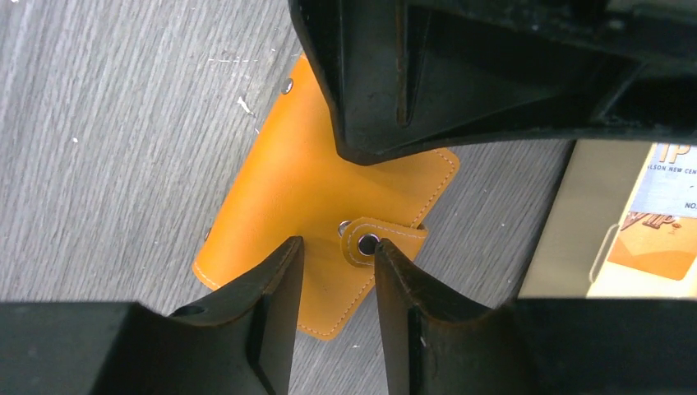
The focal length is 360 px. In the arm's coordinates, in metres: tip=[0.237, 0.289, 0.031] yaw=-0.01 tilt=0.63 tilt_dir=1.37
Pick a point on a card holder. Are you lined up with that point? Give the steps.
Card holder: pixel (308, 195)
Where the gripper would land if it went straight down: (336, 244)
Gap right in the image ≈ -0.011 m
Gap up in the image ≈ 0.022 m
Image right, in the arm's axes = (cos(yaw), sin(yaw)) = (cos(-0.01), sin(-0.01)) = (1.000, -0.010)
Image up, in the arm's axes = (-sin(yaw), cos(yaw)) = (0.010, 1.000)
Move = gap right · image right + gap up · image up = -0.011 · (1.000, -0.010) + 0.022 · (0.010, 1.000) = (-0.011, 0.022) m
Target = tip + move = (0.237, 0.289) + (-0.011, 0.022) = (0.226, 0.311) m
Distance to move = √((-0.011)² + 0.022²) = 0.025 m
Lined up (within 0.02 m)? 0.025 ≥ 0.02, so no
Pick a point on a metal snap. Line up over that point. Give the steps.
Metal snap: pixel (369, 240)
Where the gripper would land if it went straight down: (336, 244)
Gap right in the image ≈ 0.013 m
Gap up in the image ≈ 0.003 m
Image right, in the arm's axes = (cos(yaw), sin(yaw)) = (cos(-0.01), sin(-0.01)) = (1.000, -0.010)
Image up, in the arm's axes = (-sin(yaw), cos(yaw)) = (0.010, 1.000)
Move = gap right · image right + gap up · image up = 0.013 · (1.000, -0.010) + 0.003 · (0.010, 1.000) = (0.013, 0.003) m
Target = tip + move = (0.237, 0.289) + (0.013, 0.003) = (0.250, 0.292) m
Distance to move = √(0.013² + 0.003²) = 0.013 m
Lined up before moving (within 0.02 m)? 0.013 < 0.02, so yes
